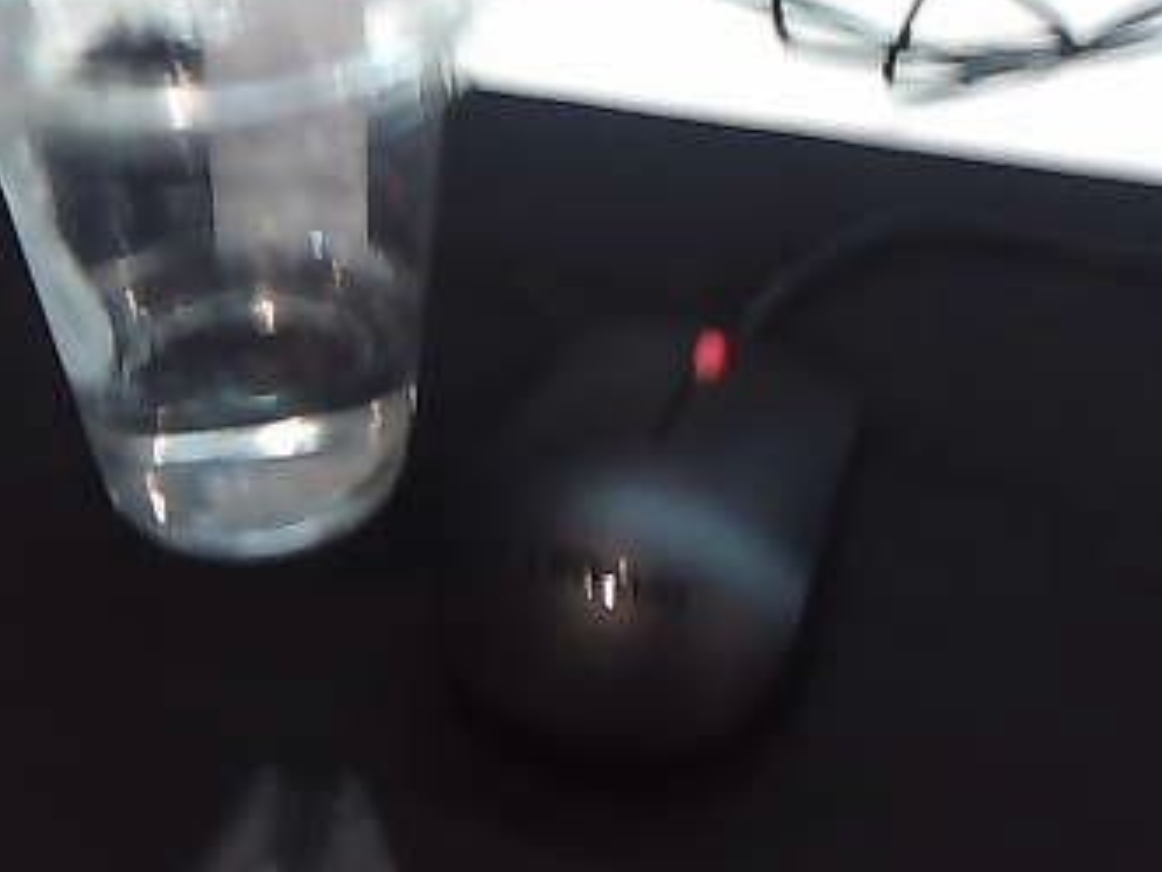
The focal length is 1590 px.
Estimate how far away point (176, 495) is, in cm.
27.6
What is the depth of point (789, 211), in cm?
37.3
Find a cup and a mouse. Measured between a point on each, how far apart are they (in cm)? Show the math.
Cup: pixel (190, 40), depth ~ 24.6 cm
Mouse: pixel (642, 520), depth ~ 25.3 cm
Gap across the image ~ 10.3 cm
Depth gap = 25.3 - 24.6 = 0.7 cm
Distance = sqrt(gap across the image**2 + depth gap**2) = sqrt(10.3**2 + 0.7**2) = 10.3 cm
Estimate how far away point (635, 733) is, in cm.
23.8
